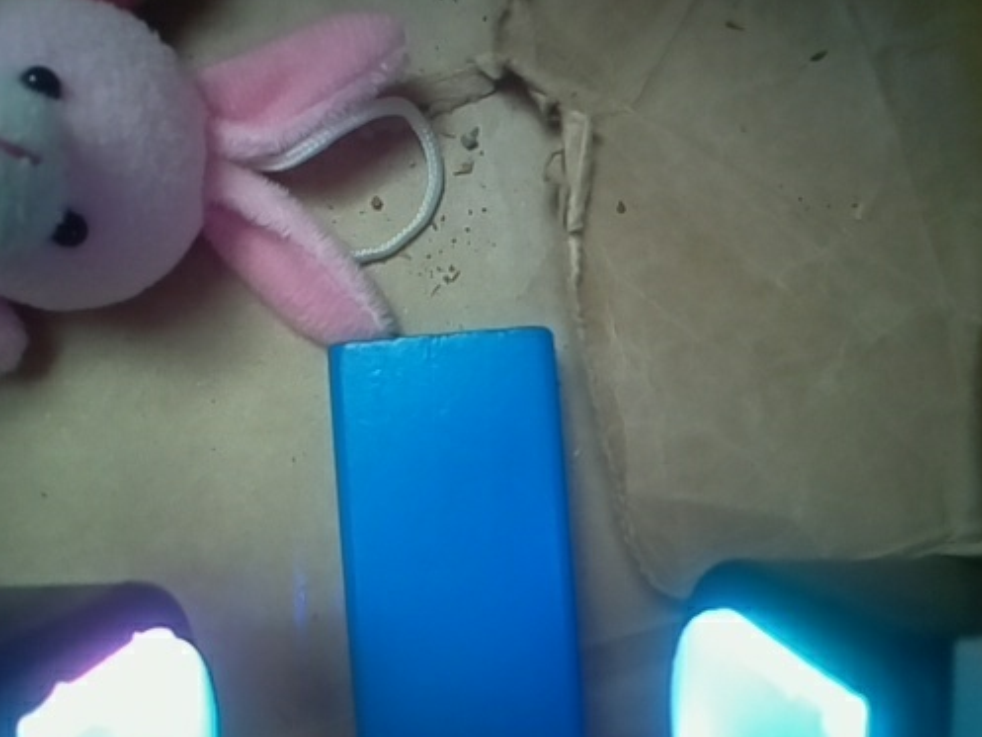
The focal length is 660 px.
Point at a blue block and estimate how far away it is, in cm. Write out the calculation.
Position in the image: (443, 419)
Opposite edges: (346, 581), (569, 564)
Apparent size = sqrt((569 - 346)**2 + (581 - 564)**2) = 224 px
Real size ~ 2.9 cm
Distance from the camera = focal length * real size / apparent size = 660 * 2.9 / 224 = 8.5 cm
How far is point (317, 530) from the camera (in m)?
0.10
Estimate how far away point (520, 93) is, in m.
0.10
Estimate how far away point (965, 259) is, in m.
0.09
